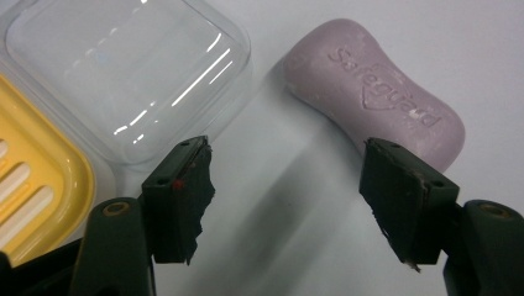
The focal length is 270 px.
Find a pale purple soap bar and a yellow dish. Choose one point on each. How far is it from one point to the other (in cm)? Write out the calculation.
Pale purple soap bar: pixel (344, 77), depth ≈ 12.2 cm
Yellow dish: pixel (46, 172), depth ≈ 13.0 cm
Offset across the image ≈ 15.0 cm
Depth offset = 13.0 - 12.2 = 0.8 cm
Total distance = √(offset across the image² + depth offset²) = √(15.0² + 0.8²) = 15.0 cm
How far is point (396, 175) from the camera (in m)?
0.077
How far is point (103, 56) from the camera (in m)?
0.154
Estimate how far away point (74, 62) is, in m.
0.152
